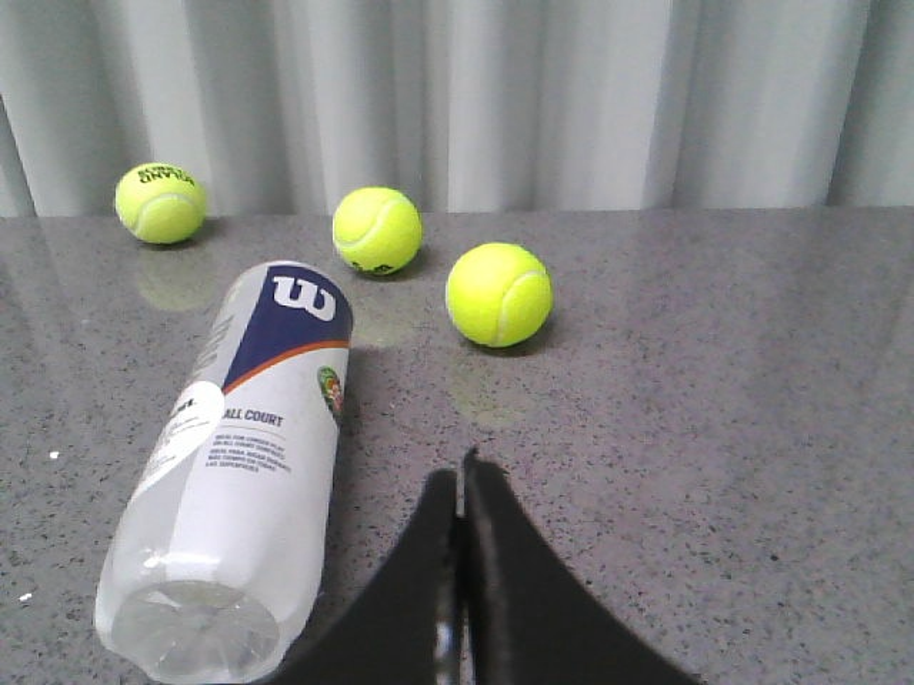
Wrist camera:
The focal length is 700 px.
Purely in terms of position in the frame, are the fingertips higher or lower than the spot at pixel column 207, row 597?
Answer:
higher
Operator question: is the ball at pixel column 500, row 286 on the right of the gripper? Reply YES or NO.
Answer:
YES
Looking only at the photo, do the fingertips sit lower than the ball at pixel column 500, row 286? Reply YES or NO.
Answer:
YES
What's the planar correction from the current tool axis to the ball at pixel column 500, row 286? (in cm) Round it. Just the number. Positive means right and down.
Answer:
[2, 5]
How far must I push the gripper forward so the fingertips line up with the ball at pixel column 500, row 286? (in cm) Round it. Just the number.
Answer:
30
